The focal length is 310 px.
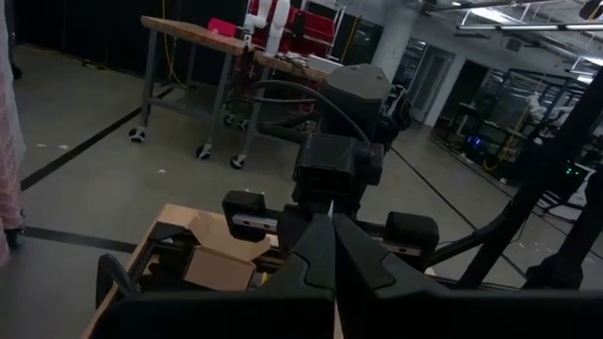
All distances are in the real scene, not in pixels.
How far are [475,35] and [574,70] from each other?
163.6cm

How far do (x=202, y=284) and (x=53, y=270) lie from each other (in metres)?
1.256

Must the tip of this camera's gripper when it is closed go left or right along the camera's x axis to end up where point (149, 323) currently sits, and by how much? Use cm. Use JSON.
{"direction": "left", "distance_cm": 2.8}

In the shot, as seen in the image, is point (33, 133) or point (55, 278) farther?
point (33, 133)

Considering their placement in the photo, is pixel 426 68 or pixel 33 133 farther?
pixel 426 68

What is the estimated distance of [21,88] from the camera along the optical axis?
290.3cm

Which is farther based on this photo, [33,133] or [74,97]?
[74,97]

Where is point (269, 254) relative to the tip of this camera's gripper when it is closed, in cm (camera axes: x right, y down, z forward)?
(-8.6, 16.7, 57.9)

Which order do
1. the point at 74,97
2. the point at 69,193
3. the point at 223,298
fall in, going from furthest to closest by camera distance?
the point at 74,97 → the point at 69,193 → the point at 223,298

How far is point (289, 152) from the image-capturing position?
3.422 metres

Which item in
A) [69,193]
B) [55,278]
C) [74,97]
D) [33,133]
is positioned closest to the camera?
[55,278]

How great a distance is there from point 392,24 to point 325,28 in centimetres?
236.9

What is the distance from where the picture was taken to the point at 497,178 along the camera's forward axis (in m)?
5.214

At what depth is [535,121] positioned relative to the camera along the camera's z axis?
4990 mm

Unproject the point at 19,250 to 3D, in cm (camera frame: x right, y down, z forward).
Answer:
(-126.0, 35.0, 133.9)

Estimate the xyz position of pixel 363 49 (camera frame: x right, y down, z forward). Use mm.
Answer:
(1082, -2227, 5513)

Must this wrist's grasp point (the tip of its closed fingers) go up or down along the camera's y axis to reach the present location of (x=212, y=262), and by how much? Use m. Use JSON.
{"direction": "down", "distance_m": 0.126}

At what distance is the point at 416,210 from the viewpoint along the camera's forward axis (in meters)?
3.121

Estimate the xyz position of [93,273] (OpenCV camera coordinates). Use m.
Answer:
(-0.939, 0.454, 1.351)

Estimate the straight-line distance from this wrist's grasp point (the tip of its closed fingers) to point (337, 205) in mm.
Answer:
166

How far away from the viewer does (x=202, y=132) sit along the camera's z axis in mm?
3211

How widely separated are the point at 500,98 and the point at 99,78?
21.077 feet

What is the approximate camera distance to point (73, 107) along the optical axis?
284.7cm

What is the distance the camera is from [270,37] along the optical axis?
2.415 metres

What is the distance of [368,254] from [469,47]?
6.804m

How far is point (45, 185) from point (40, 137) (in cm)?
69.8

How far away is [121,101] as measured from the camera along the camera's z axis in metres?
3.345
